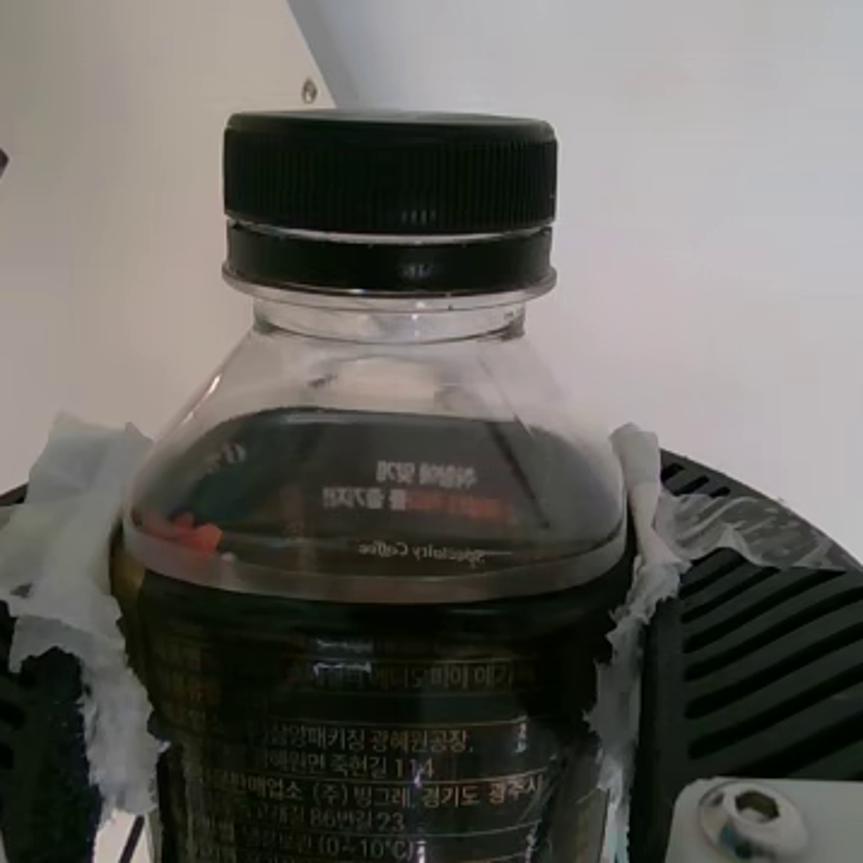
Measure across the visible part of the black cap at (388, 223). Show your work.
Actual size ≈ 1.7 cm
Endpoints: (387, 290), (391, 114)
Size in pixels = √((391 - 387)² + (290 - 114)²) = 176 px
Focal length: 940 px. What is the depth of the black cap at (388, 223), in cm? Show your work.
Depth = focal length × actual size / size in pixels = 940 × 1.7 / 176 = 9.1 cm
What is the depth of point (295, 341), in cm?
10.3
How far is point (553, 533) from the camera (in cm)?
9.5
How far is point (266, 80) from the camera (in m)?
0.578
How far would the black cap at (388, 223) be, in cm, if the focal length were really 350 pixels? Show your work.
Depth = focal length × actual size / size in pixels = 350 × 1.7 / 176 = 3.4 cm
